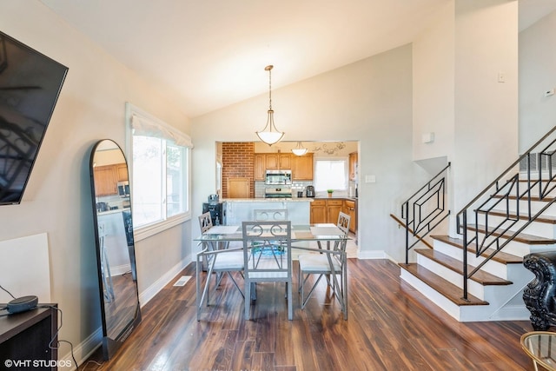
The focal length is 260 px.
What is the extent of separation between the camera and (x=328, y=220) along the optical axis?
7.02 metres

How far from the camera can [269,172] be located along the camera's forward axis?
7.16 metres

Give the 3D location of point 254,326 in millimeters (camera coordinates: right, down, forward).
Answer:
(-208, 1269, 2354)

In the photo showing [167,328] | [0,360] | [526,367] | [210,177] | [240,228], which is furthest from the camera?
[210,177]

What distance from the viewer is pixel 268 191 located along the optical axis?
727 cm

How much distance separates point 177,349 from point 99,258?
0.92 metres

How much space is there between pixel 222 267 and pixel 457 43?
12.8ft

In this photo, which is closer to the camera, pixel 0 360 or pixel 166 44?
pixel 0 360

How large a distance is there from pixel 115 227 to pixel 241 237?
111cm

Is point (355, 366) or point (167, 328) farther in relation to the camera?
point (167, 328)

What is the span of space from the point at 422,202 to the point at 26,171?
4847 millimetres

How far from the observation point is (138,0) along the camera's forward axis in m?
1.72

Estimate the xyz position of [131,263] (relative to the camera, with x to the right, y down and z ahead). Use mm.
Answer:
(-1341, 717, 2393)

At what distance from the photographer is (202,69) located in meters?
2.93

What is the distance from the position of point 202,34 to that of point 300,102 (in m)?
2.37

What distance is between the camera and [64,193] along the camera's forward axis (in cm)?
175

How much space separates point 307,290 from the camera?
10.3 feet

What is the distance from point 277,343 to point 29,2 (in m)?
2.76

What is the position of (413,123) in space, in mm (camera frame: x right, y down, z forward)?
(2276, -1039, 4398)

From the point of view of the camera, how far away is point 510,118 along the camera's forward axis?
3348 mm

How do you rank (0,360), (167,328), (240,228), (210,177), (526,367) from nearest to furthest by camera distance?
1. (0,360)
2. (526,367)
3. (167,328)
4. (240,228)
5. (210,177)

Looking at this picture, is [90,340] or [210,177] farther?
[210,177]

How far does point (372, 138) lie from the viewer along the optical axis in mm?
4461
